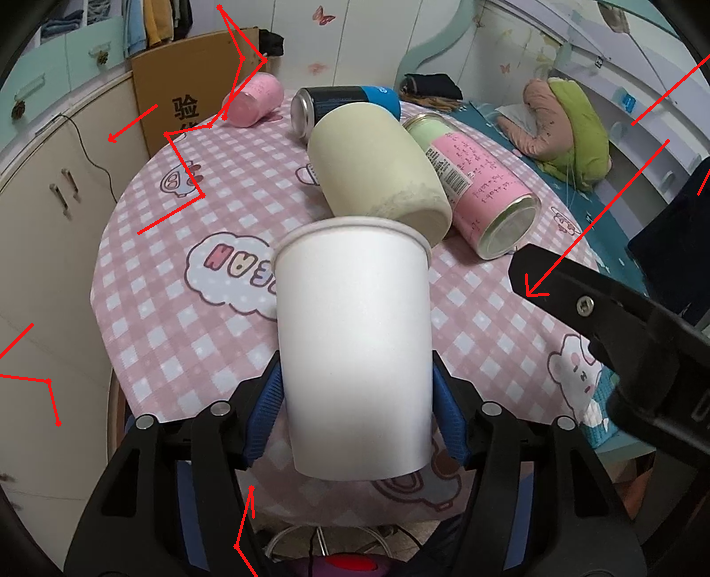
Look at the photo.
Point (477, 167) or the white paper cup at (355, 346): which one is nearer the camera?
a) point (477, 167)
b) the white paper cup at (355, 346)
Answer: b) the white paper cup at (355, 346)
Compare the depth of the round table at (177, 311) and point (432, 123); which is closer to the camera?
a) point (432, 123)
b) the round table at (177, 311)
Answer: b) the round table at (177, 311)
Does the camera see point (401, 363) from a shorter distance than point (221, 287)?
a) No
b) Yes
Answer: b) Yes
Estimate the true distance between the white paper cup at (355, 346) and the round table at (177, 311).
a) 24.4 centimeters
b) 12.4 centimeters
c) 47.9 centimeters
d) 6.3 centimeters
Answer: b) 12.4 centimeters
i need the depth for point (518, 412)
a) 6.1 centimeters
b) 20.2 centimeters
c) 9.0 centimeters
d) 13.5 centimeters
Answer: d) 13.5 centimeters
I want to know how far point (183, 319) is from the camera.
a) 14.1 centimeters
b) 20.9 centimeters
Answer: a) 14.1 centimeters
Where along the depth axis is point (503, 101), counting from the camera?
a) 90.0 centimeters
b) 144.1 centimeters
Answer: b) 144.1 centimeters
